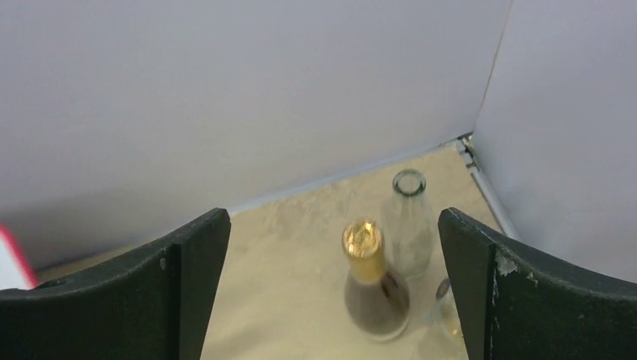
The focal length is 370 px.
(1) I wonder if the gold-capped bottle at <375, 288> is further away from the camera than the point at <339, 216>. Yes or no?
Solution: No.
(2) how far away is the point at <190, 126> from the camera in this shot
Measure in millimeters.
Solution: 472 millimeters.
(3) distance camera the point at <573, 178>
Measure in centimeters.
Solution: 40.9 centimeters.
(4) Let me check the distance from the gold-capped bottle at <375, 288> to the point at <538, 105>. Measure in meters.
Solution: 0.318 meters.
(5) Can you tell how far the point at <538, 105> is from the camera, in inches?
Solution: 17.2 inches.
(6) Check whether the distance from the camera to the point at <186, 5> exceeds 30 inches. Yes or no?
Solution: No.
